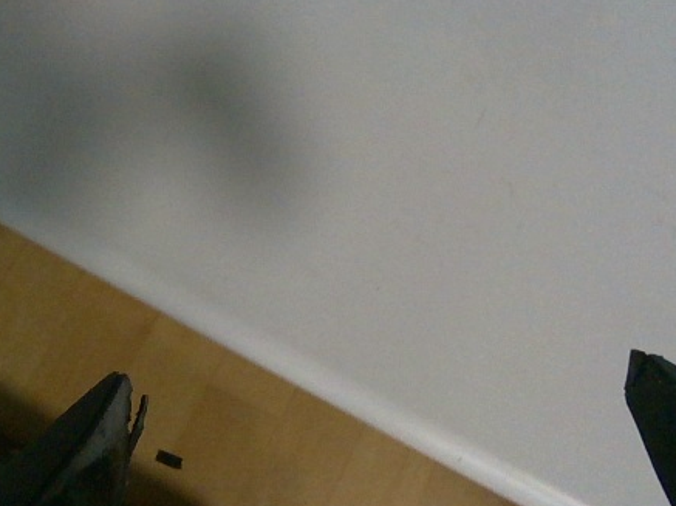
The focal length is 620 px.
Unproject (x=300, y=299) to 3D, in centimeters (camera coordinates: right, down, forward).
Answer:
(-1.4, 1.7, 22.9)

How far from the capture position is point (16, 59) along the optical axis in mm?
235

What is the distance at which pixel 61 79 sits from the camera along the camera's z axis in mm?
235

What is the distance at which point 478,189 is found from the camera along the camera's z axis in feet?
0.807

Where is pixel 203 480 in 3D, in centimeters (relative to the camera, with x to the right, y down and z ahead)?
(-20.3, 34.2, 92.1)

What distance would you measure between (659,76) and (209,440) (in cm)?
82.6

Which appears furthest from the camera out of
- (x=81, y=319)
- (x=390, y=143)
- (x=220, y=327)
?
(x=81, y=319)

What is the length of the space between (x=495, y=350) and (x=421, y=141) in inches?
3.38

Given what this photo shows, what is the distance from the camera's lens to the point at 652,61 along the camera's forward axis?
26.8cm

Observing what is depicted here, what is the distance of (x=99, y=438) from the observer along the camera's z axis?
0.086 m

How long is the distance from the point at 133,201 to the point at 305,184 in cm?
6.6

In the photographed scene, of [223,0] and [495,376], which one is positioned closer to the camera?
[495,376]

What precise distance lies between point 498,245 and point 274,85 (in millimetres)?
109

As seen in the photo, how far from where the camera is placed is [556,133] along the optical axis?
255mm

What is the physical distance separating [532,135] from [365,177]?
7.2cm

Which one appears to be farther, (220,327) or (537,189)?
(537,189)

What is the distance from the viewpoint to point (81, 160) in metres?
0.230

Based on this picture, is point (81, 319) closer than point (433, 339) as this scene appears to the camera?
No

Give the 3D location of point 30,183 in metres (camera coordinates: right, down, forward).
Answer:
(-0.116, -0.026, 0.225)

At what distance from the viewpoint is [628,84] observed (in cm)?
26.4

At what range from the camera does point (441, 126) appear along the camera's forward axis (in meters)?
0.250

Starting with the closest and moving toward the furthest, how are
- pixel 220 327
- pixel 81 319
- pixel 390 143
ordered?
pixel 220 327
pixel 390 143
pixel 81 319

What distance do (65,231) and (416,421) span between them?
146mm
